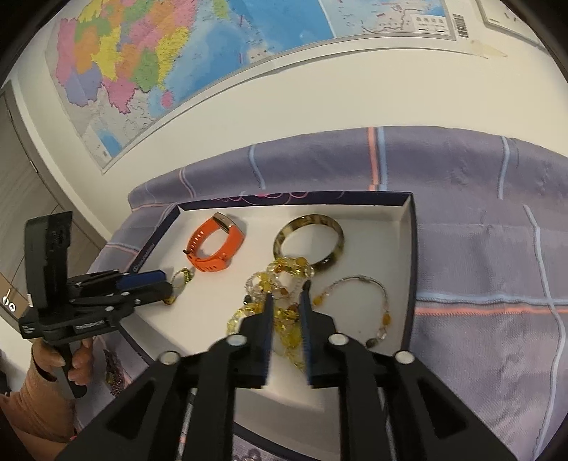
Question: When you look at this picture and think about how far things are from the camera, which would you say is nearer, the spot at pixel <174, 294> or the spot at pixel <161, 334>?
Answer: spot at pixel <161, 334>

Question: Based on this photo, what's the distance between the spot at pixel <418, 270> and the spot at pixel <288, 246>, in cm?
Answer: 11.1

Question: how far away is the spot at pixel <211, 149> from the camera in this shot
(Unit: cm)
Answer: 32.4

Question: When you look at this photo, can you tell me which of the two, the spot at pixel <362, 355> or the spot at pixel <418, 270>, is positioned farther away from the camera that took it?
Answer: spot at pixel <418, 270>

Question: What's the camera's distance to the spot at pixel <131, 361>, in cm?
Answer: 16.9

Question: how far away is the spot at pixel <211, 149> from the spot at pixel <131, 361>
(Unit: cm)
Answer: 33.0

Question: I need to know: is the spot at pixel <288, 246> over 8 cm from the camera?
Answer: Yes.

